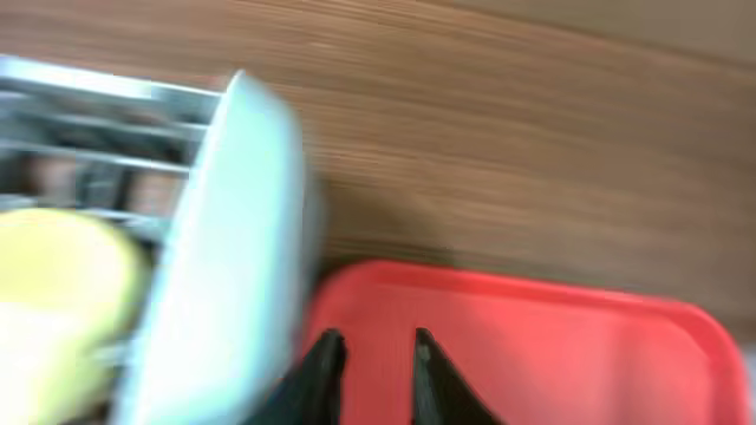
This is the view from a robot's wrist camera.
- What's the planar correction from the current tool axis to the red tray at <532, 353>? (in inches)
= right by 4.1 and down by 5.1
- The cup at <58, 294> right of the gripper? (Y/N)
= N
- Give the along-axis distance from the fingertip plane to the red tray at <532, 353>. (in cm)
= 12.1
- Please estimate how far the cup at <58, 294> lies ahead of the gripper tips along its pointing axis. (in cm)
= 3.9
